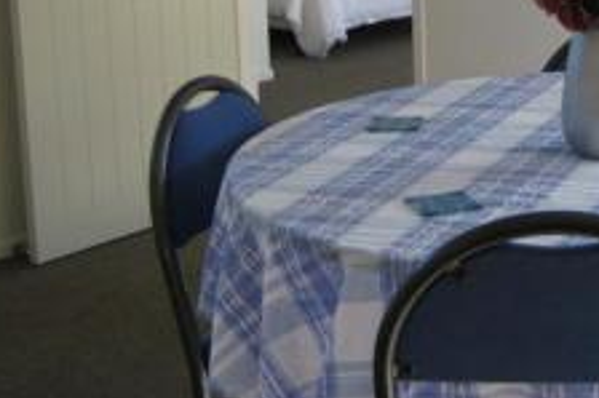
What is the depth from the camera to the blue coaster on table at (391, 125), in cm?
258.8
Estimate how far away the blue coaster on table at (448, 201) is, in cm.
209.0
